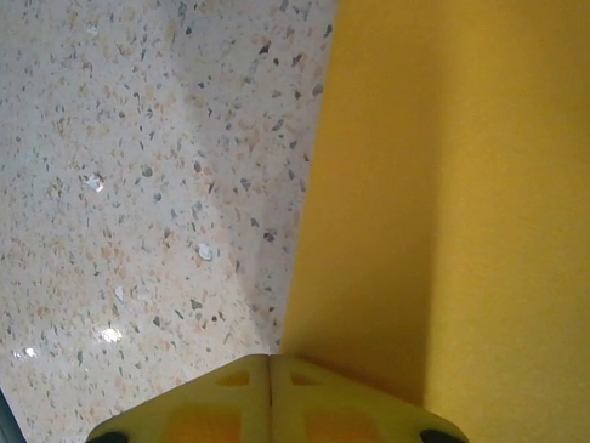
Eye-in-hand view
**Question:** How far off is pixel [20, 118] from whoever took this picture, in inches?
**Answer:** roughly 7.0 in

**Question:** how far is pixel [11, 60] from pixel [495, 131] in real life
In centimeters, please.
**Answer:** roughly 18.9 cm

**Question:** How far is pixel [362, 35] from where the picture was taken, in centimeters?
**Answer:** roughly 7.8 cm

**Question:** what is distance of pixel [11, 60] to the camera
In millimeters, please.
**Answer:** roughly 180 mm

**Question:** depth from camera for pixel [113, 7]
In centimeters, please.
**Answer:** roughly 13.1 cm

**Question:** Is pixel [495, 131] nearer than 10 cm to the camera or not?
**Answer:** yes

